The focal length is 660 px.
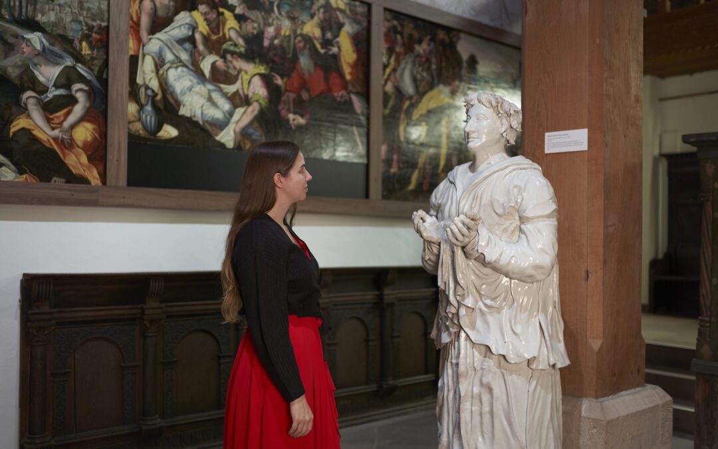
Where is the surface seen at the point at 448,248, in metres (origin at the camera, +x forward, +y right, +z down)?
(2.67, 0.36, 0.10)

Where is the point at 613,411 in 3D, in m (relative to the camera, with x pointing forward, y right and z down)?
(3.30, 1.28, 0.94)

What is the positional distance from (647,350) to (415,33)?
11.5 feet

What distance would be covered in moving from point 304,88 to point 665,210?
556 centimetres

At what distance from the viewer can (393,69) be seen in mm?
6121

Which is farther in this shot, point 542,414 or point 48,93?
point 48,93

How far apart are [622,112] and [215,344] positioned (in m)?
3.11

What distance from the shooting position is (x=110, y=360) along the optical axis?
14.0 ft

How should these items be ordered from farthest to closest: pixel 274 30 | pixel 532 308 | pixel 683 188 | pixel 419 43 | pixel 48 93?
pixel 683 188 > pixel 419 43 > pixel 274 30 > pixel 48 93 > pixel 532 308

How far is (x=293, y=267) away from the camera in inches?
92.0

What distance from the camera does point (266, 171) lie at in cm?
241

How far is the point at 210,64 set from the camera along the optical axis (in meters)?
4.90

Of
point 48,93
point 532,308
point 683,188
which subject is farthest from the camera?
point 683,188

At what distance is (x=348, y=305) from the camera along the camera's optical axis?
5598mm

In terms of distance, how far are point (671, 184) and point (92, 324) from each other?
7.31 metres

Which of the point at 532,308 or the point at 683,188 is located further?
the point at 683,188

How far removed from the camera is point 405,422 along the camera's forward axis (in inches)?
223

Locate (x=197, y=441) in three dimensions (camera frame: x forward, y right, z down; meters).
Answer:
(4.65, -1.14, 1.53)

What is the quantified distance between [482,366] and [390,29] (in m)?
4.16

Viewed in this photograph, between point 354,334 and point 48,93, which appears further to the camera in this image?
point 354,334

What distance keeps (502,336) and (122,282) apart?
272 centimetres

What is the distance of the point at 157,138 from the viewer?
4629mm

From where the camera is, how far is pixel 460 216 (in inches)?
95.8
